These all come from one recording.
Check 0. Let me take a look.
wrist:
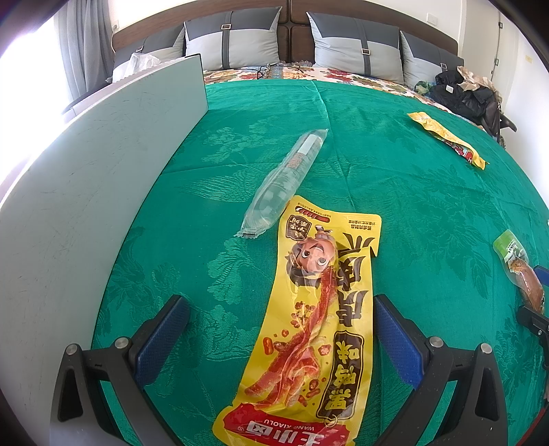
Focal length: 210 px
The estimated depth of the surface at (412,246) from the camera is 132 mm.
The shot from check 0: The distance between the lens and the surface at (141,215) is 153 mm.
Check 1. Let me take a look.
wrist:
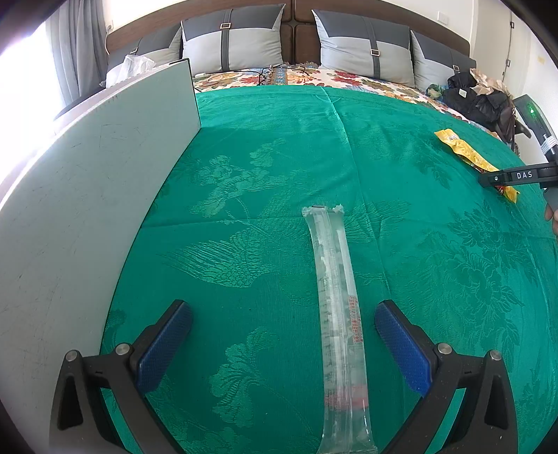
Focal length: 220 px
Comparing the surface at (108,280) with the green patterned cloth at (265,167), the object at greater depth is the green patterned cloth at (265,167).
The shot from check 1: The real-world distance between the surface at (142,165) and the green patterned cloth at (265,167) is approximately 107 mm.
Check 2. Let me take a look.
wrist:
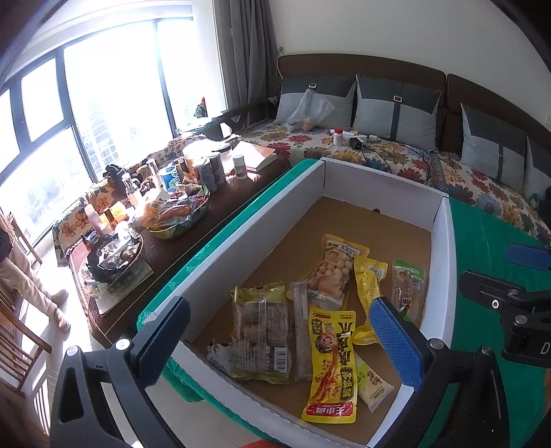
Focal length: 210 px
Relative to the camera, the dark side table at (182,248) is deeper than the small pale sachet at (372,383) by 338 mm.
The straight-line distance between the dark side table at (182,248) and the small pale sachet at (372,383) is 539 mm.
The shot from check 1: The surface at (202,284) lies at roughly 119 mm from the camera.
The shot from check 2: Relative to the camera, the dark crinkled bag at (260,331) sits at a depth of 235 mm.
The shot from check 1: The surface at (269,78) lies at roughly 701 mm from the camera.
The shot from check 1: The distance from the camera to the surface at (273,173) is 183 mm.
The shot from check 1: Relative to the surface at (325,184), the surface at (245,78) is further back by 546 mm.
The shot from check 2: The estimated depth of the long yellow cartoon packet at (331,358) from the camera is 241 mm.
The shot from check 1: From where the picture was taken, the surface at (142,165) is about 144 mm away.
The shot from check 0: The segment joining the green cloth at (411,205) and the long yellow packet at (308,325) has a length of 138 mm.
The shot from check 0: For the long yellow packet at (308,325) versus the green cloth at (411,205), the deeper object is the green cloth.
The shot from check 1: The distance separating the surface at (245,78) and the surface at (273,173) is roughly 780 mm.
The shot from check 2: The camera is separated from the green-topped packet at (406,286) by 311 mm.
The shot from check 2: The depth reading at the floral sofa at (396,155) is 902 mm.
